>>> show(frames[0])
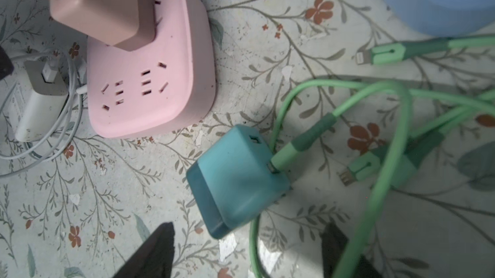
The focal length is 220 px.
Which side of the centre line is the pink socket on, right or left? left
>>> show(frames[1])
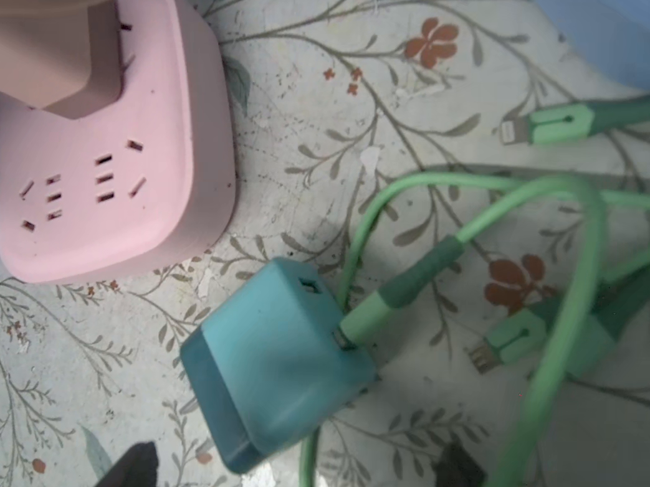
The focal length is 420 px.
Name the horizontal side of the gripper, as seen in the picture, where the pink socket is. left
